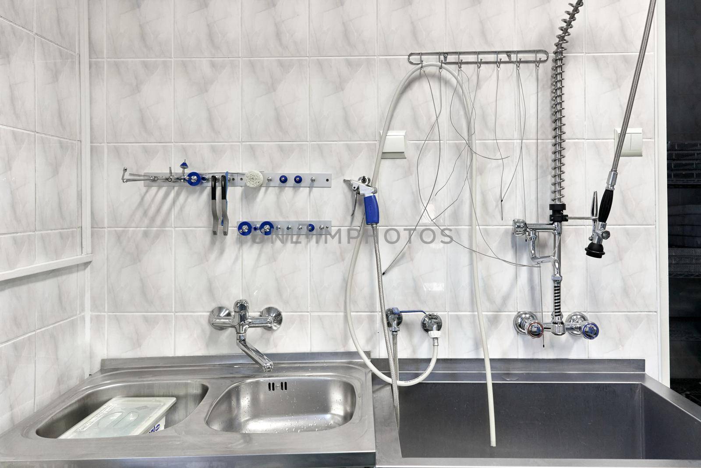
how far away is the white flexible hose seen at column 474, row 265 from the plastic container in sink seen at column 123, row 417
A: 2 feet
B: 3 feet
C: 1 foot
B
